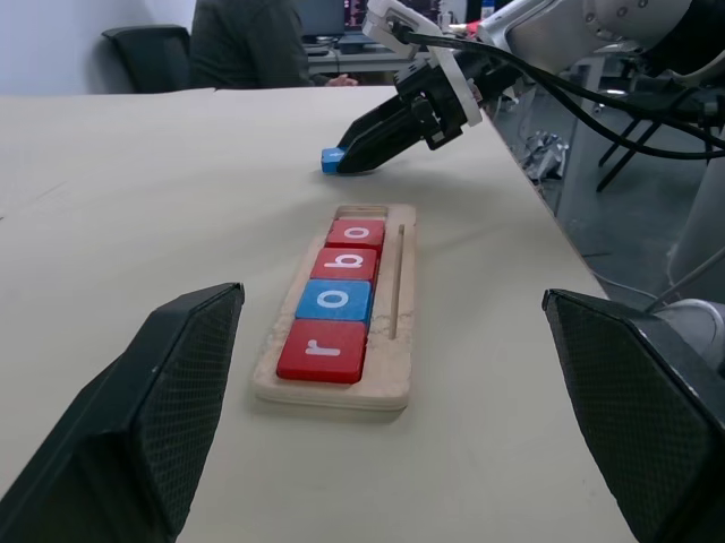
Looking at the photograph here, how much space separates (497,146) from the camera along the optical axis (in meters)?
0.42

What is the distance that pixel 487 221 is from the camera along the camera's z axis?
0.924 ft

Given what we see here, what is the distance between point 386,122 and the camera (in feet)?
1.07

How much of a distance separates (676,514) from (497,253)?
19.7cm

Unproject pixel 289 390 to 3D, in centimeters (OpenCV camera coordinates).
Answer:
(-2.6, 4.1, 15.8)

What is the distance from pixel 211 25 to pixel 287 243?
90.8 cm

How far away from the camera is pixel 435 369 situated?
0.17m

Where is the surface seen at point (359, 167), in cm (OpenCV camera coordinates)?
(-0.2, -8.4, 34.7)

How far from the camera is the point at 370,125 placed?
340 millimetres

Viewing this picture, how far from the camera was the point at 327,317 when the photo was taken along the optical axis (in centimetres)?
18.3

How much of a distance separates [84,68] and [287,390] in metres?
1.13

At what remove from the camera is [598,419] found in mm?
79

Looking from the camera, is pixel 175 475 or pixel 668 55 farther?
pixel 668 55

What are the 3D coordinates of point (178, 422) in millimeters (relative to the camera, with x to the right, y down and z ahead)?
(-27, 22, 66)

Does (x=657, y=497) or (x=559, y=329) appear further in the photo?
(x=559, y=329)

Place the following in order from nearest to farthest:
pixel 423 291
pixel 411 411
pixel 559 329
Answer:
pixel 559 329 → pixel 411 411 → pixel 423 291

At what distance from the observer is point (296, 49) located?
0.96 meters

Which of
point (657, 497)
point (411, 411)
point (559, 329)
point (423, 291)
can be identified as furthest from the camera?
point (423, 291)

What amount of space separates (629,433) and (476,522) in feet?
0.20

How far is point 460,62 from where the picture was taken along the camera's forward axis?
29.5 cm

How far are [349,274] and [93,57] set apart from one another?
1.11 m

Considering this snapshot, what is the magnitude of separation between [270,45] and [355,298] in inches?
36.26

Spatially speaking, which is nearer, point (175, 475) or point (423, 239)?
point (175, 475)
